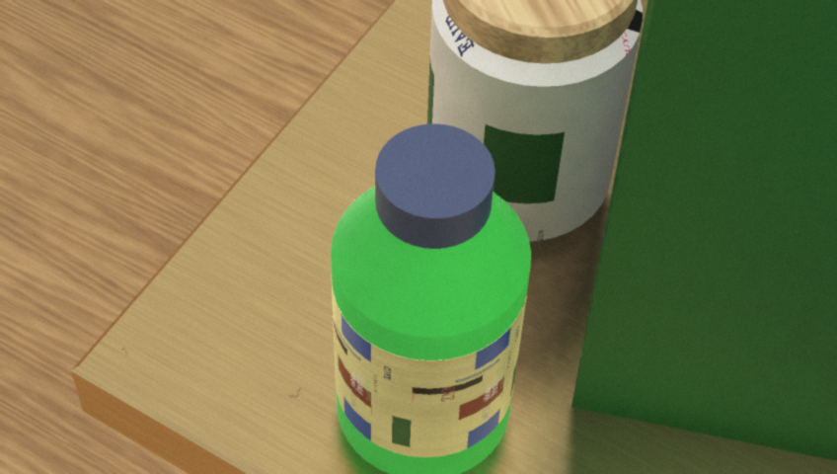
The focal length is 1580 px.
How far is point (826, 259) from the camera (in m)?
0.404
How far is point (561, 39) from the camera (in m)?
0.445
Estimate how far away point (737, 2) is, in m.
0.340
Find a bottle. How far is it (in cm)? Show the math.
Pixel: (427, 306)
Endpoints: (332, 298), (525, 298)
Apparent size = 525 - 332 = 193 px
Real size ≈ 5.2 cm
Depth = focal length * real size / apparent size = 1580 * 5.2 / 193 = 42.6 cm
